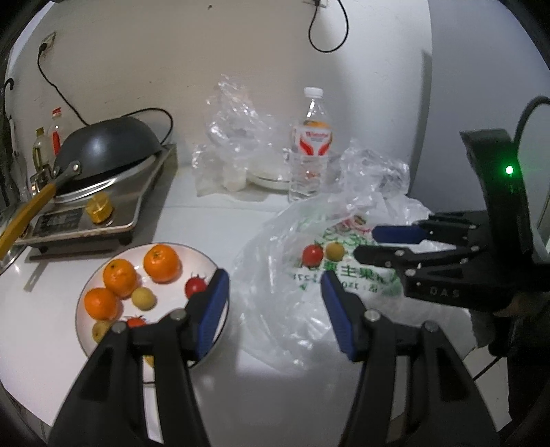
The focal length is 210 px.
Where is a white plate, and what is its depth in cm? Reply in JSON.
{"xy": [171, 297], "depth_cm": 20.2}
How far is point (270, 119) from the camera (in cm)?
35.0
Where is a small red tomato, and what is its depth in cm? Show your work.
Location: (312, 255)
Opposite edges: (312, 244), (312, 267)
Apparent span = 267 - 244 = 23 px
Physical span: about 2.9 cm
Distance from the camera = focal length * physical span / apparent span = 210 * 2.9 / 23 = 26.5 cm
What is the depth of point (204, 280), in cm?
20.7
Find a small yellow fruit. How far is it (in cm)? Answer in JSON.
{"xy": [144, 298], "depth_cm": 17.3}
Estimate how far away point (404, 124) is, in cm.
70.7
